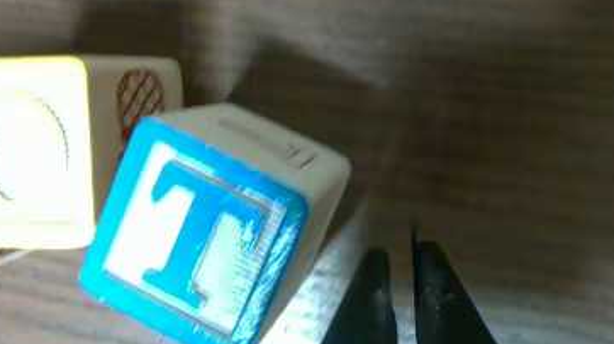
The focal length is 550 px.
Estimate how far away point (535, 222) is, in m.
0.106
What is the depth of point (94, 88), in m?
0.086
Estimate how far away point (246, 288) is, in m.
0.081
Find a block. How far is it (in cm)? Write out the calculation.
Position in the image: (31, 119)
Endpoints: (50, 56), (50, 248)
Size in pixels = 248 - 56 = 192 px
Real size ≈ 3.0 cm
Depth = focal length * real size / size in pixels = 550 * 3.0 / 192 = 8.6 cm
